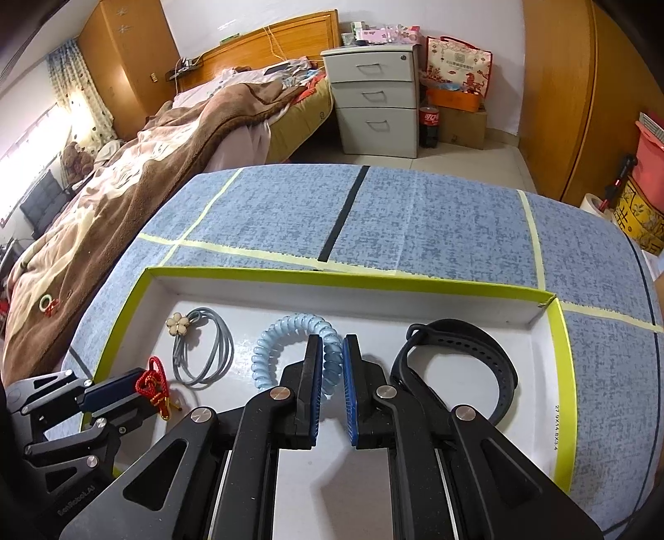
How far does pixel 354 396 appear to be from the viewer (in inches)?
3.08

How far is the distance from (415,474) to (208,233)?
0.239m

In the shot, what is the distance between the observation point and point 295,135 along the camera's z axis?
2.858ft

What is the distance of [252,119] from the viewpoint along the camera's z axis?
0.669 m

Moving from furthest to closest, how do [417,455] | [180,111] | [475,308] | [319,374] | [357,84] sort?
[180,111], [357,84], [475,308], [319,374], [417,455]

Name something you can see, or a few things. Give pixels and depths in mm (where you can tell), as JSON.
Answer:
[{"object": "black wristband", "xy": [490, 362], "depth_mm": 108}, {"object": "light-blue spiral hair tie", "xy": [291, 328]}, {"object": "cream flower", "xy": [208, 353], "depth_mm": 148}]

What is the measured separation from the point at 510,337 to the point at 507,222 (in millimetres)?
97

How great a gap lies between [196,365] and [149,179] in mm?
618

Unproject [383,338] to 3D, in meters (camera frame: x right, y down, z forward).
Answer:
(0.028, 0.032, 0.133)

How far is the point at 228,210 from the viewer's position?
238mm

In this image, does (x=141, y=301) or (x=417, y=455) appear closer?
(x=417, y=455)

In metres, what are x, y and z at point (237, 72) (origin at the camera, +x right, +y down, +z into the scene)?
(-0.618, -1.368, 1.195)

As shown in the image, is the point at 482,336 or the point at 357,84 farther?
the point at 357,84

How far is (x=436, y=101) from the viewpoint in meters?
0.991

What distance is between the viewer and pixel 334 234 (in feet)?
0.614

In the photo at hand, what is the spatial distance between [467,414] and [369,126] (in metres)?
1.266

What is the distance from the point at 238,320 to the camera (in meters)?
0.158

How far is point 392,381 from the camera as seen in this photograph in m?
0.116
